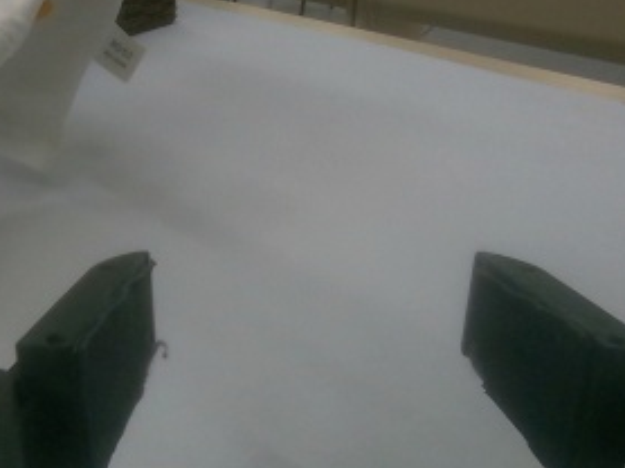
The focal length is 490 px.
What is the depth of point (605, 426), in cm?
6.7
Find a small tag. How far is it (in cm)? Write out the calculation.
Pixel: (120, 52)
Opposite edges: (108, 71), (129, 39)
Apparent size = √((129 - 108)² + (71 - 39)²) = 38 px
Actual size ≈ 2.0 cm
Distance = focal length · actual size / apparent size = 490 · 2.0 / 38 = 25.8 cm
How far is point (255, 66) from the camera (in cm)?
40.1
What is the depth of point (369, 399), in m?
0.163
